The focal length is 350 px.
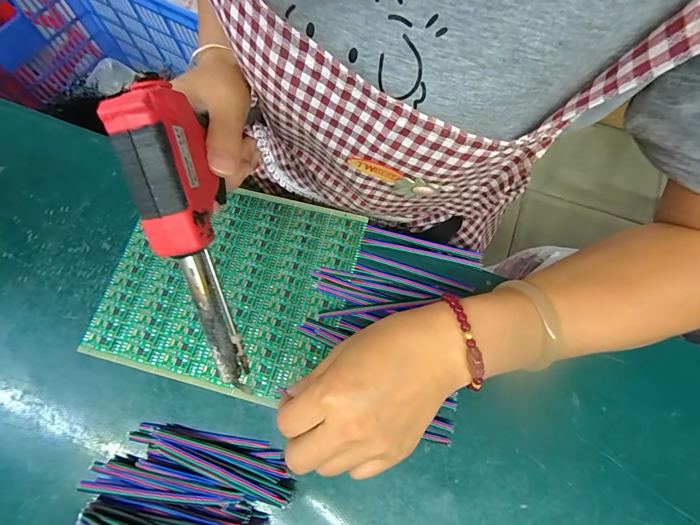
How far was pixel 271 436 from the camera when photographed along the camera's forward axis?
0.839ft

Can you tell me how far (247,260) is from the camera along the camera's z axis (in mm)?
297

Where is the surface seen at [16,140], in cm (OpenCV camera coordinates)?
(-32.3, -11.8, 34.1)

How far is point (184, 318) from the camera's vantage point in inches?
11.16

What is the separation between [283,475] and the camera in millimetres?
242

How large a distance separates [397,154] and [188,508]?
26.8 centimetres

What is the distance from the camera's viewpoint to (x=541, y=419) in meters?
0.257

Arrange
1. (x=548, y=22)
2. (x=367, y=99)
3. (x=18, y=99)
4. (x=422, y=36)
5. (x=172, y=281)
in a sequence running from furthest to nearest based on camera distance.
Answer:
1. (x=18, y=99)
2. (x=172, y=281)
3. (x=367, y=99)
4. (x=422, y=36)
5. (x=548, y=22)

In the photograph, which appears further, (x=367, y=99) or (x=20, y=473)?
(x=20, y=473)

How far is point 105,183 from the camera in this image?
12.78 inches

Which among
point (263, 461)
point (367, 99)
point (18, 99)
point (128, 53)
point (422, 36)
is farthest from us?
point (128, 53)

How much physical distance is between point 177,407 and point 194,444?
0.031 m

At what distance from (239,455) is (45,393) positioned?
0.159 metres

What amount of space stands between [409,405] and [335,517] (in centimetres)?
10.6

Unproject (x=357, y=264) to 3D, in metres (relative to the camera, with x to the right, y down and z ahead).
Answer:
(0.006, 0.001, 0.294)

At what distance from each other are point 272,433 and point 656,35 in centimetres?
31.1

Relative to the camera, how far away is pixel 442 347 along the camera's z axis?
0.701ft

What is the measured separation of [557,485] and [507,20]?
0.938 feet

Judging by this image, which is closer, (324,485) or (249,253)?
(324,485)

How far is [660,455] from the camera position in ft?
0.800

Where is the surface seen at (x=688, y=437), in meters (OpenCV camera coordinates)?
(0.238, 0.123, 0.248)

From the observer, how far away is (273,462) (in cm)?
24.6

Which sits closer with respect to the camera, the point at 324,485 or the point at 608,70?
the point at 608,70
